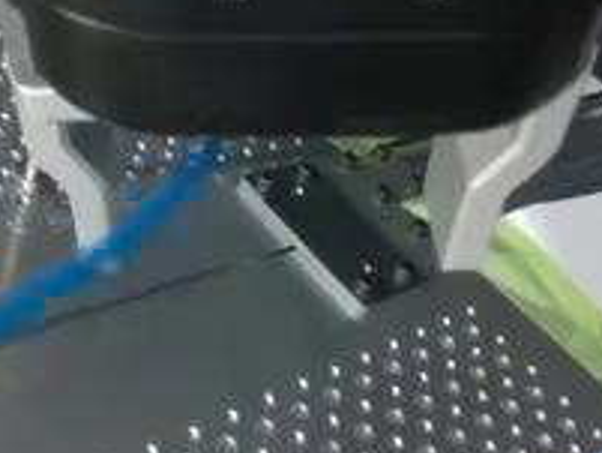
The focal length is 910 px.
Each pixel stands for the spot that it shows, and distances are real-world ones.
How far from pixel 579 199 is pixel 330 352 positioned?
0.255 m

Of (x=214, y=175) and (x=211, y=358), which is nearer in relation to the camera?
(x=211, y=358)

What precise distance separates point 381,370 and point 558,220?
19.7 cm

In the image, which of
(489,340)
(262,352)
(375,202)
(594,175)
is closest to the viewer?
(262,352)

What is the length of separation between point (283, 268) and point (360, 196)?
0.089 m

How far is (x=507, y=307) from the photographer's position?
19.11 inches

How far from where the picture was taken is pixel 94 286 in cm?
38.7

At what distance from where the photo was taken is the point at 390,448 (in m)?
0.383

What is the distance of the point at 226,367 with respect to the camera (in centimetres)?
38.2

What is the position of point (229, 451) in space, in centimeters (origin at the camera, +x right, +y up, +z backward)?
(-2.8, -8.7, -35.5)

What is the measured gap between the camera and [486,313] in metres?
0.476

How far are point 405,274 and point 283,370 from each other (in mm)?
97

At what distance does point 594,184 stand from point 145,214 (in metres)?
0.342

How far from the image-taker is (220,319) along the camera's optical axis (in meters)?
0.401

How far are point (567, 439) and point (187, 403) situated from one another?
0.588 ft

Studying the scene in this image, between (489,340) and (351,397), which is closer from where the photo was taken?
(351,397)

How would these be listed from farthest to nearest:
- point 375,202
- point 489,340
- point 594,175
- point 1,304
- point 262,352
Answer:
point 594,175 → point 375,202 → point 489,340 → point 262,352 → point 1,304

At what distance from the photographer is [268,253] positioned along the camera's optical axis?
448mm

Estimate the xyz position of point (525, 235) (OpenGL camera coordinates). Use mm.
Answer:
(126, -5, -532)

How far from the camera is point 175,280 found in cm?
40.9

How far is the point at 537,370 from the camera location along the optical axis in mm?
456

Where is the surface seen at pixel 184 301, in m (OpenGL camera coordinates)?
(-0.052, -0.033, -0.402)

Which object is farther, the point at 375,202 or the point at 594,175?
the point at 594,175
